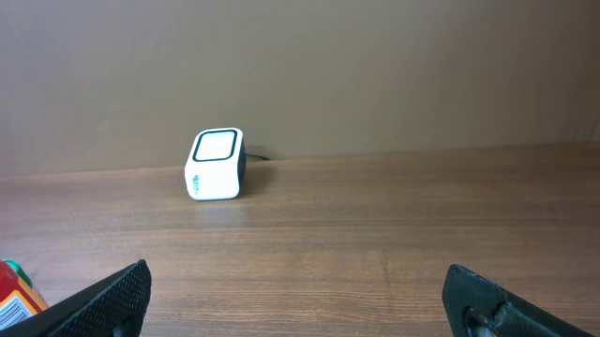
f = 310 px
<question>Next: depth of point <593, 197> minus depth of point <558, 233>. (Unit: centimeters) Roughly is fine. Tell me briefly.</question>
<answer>About 6 centimetres.</answer>
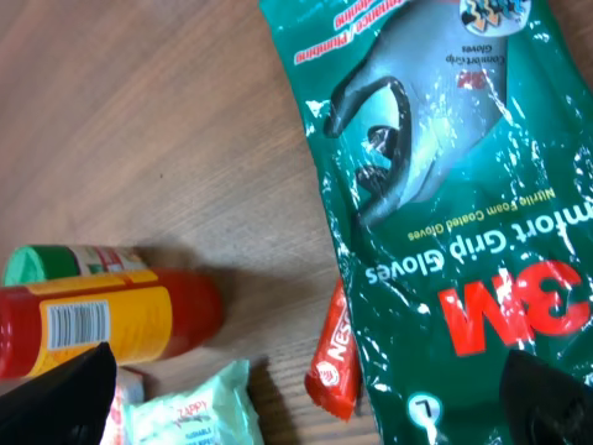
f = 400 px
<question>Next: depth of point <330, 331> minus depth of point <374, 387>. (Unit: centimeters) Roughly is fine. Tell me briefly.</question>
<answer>About 3 centimetres.</answer>
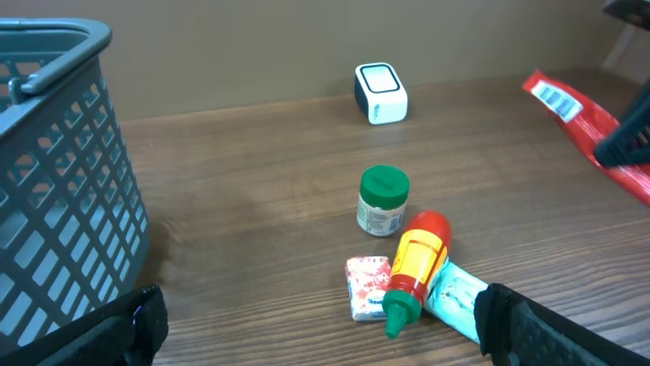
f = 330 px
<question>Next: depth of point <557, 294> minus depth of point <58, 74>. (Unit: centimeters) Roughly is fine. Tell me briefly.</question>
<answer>About 17 centimetres.</answer>
